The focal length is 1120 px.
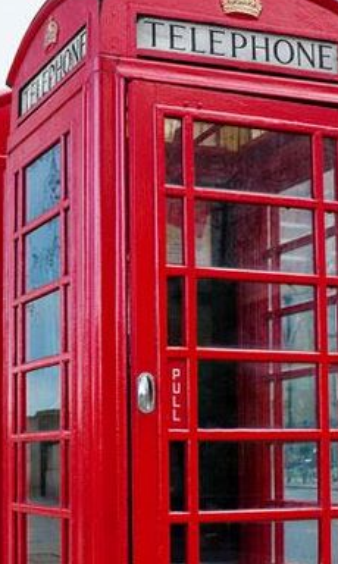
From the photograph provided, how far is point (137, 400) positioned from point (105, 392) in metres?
0.10

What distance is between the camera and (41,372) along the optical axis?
12.7 ft

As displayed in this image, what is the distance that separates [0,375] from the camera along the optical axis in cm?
448

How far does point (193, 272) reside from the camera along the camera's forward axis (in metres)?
3.49

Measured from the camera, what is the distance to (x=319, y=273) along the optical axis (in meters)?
3.70

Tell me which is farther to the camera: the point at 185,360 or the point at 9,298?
the point at 9,298

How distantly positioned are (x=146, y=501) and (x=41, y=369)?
2.50ft

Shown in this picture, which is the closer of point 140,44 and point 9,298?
point 140,44

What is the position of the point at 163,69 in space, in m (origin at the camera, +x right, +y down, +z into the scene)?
(-0.02, -0.66, 3.56)

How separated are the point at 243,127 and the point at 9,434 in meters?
1.42

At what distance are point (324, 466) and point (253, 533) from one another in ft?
1.08

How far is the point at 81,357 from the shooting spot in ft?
11.3

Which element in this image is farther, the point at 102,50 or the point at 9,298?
the point at 9,298

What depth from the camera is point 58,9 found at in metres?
3.90

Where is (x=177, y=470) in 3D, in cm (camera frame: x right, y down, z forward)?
(3, 58, 344)

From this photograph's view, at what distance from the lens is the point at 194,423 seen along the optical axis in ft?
11.3

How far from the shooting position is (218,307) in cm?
364

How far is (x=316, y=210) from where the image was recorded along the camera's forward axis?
3.72 m

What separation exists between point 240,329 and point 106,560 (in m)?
0.89

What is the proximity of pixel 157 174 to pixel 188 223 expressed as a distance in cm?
18

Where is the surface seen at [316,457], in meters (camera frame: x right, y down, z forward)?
(0.48, 0.57, 3.65)
